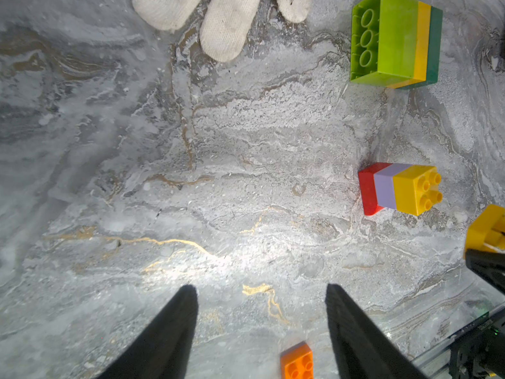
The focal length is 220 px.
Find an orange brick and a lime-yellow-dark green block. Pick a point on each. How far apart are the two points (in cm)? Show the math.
Orange brick: at (297, 362), depth ≈ 20.9 cm
Lime-yellow-dark green block: at (396, 43), depth ≈ 19.2 cm
Offset in the image plane ≈ 29.2 cm
Depth offset = 20.9 - 19.2 = 1.7 cm
Distance = √(offset in the image plane² + depth offset²) = √(29.2² + 1.7²) = 29.2 cm
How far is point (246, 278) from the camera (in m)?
0.186
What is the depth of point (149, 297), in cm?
15.6
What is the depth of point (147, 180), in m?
0.148
